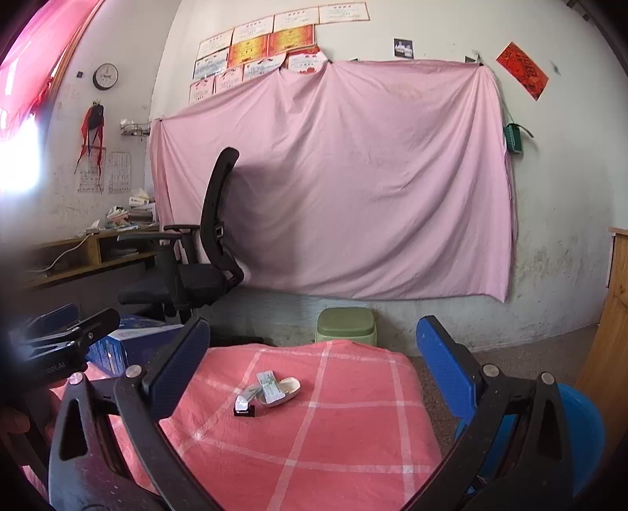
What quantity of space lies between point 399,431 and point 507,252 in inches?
38.27

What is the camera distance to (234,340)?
3.890ft

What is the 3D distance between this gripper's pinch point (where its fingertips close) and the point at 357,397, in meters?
0.193

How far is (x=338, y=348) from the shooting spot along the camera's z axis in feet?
1.167

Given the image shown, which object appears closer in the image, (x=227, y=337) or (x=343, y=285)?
(x=343, y=285)

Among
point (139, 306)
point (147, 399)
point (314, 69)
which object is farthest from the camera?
point (139, 306)

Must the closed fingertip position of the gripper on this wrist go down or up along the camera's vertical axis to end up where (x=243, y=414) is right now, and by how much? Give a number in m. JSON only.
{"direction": "down", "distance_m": 0.148}

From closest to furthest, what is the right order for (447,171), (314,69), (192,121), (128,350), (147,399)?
1. (147,399)
2. (128,350)
3. (447,171)
4. (314,69)
5. (192,121)

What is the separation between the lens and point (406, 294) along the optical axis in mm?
987

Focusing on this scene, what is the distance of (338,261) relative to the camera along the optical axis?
1030 millimetres

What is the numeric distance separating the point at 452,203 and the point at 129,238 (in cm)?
118.7

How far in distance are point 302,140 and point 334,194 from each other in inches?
11.30

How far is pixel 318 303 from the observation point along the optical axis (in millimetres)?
1131

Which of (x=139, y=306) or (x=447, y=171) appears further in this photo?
(x=139, y=306)

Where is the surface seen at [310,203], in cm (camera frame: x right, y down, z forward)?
(0.4, -20.5, 103.3)

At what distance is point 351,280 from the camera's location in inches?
40.51

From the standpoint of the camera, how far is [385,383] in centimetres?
26.9

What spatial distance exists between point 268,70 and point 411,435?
1.436m

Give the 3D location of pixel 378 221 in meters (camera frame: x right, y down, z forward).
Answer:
(0.284, -0.119, 0.964)

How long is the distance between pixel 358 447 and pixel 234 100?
137.4 centimetres

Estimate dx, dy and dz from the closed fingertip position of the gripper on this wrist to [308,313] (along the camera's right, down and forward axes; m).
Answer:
(-0.006, 0.273, 1.024)

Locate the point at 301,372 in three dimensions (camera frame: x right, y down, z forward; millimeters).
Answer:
(-11, 170, 308)

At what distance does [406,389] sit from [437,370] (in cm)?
22.1

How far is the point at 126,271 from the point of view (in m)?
0.940

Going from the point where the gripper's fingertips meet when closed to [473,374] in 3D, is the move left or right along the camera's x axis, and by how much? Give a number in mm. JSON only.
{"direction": "right", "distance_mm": 55}

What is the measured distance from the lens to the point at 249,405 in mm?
228

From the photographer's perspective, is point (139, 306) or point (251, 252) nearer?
point (251, 252)
